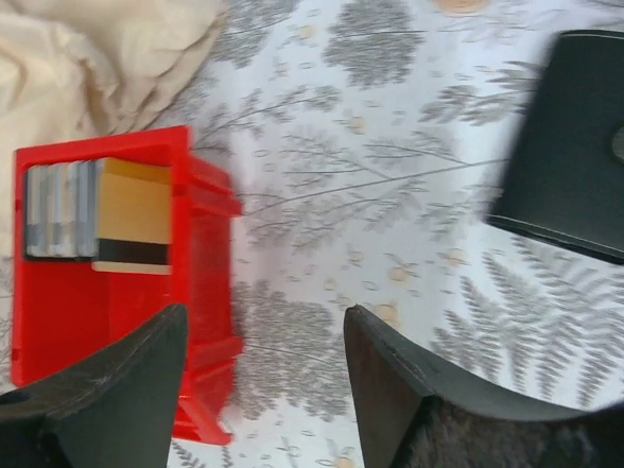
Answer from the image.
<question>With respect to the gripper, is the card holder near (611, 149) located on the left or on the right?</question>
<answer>Right</answer>
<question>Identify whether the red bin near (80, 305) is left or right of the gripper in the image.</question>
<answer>Left</answer>
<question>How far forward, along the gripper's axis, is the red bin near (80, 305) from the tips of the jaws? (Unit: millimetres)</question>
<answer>93 mm</answer>
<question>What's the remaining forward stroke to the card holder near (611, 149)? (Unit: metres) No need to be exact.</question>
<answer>0.10 m</answer>
